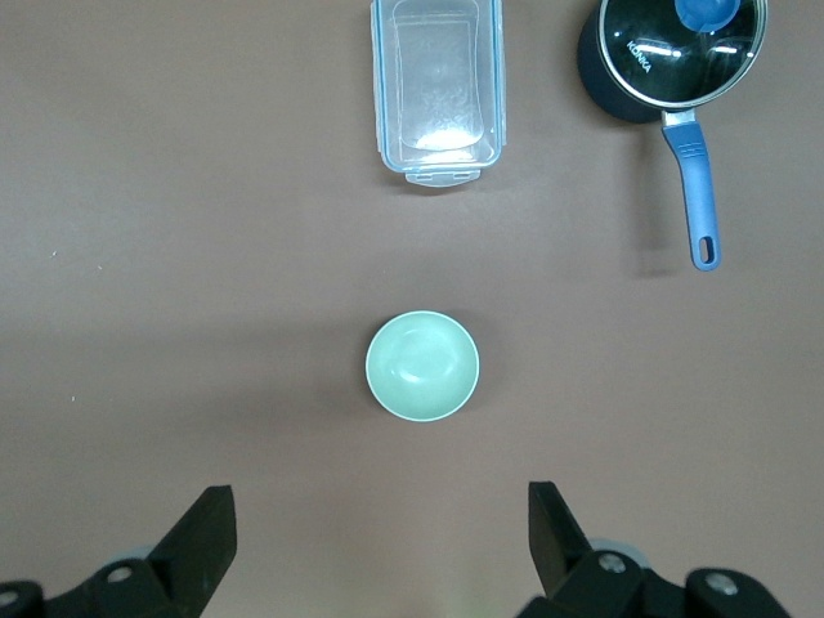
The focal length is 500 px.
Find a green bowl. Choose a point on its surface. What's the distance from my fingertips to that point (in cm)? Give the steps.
Where the fingertips would meet: at (382, 492), depth ≈ 16.4 cm
Green bowl: at (421, 357), depth ≈ 62.5 cm
Forward = object depth - fingertip depth = 62.5 - 16.4 = 46.1 cm
Right of the fingertips ≈ 1.9 cm
Down from the fingertips ≈ -0.2 cm
Straight-line distance = sqrt(forward^2 + right^2 + down^2) = sqrt(46.1^2 + 1.9^2 + (-0.2)^2) = 46.1 cm
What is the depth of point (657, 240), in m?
0.606
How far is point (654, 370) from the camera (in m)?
0.626
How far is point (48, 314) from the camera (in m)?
0.627
